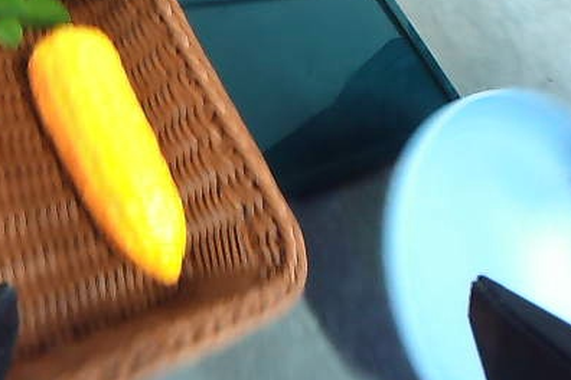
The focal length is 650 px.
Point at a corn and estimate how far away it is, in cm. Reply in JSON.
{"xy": [108, 147], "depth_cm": 31.4}
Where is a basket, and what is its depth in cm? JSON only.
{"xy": [235, 212], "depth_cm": 33.9}
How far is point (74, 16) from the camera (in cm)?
39.6
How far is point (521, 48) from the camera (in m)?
0.647
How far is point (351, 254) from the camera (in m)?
0.412
